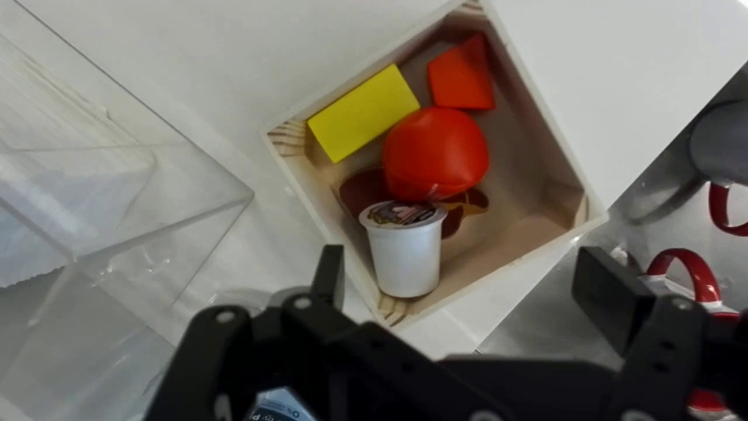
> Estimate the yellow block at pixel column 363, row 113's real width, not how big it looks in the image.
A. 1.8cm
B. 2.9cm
B
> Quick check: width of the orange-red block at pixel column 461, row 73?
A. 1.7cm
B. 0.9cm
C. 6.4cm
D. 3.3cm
D
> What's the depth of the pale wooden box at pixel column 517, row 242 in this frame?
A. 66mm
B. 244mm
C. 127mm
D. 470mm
B
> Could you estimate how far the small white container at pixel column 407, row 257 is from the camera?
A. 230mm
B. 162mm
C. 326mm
A
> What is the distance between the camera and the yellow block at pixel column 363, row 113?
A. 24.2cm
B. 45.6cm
A
